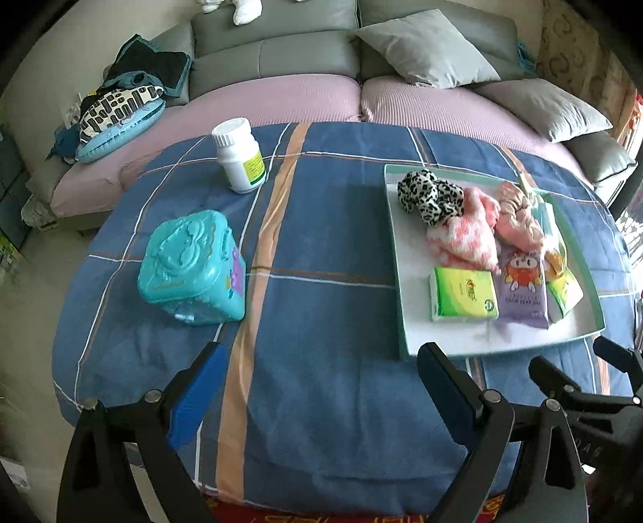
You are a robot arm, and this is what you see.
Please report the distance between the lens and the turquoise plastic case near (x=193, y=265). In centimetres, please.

I'd say 16.2 centimetres.

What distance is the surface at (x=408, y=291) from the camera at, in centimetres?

I'd say 22.3 centimetres.

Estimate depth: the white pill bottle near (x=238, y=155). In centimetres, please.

The camera is 27.3 centimetres from the white pill bottle near (x=238, y=155).

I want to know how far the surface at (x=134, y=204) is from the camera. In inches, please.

Depth: 13.1 inches.

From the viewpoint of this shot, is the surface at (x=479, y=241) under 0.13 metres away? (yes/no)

no

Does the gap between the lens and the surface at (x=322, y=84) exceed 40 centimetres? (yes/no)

yes

